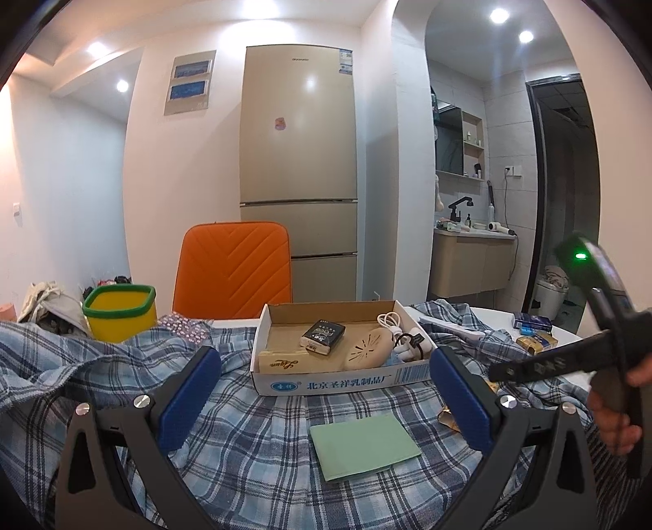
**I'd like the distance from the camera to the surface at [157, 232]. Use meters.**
1.377

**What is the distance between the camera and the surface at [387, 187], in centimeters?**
133.6

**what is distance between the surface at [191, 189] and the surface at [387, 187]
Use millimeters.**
1204

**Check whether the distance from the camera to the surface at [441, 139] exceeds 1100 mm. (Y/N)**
Y

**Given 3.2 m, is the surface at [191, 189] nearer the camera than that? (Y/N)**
Y

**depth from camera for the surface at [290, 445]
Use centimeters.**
20.8

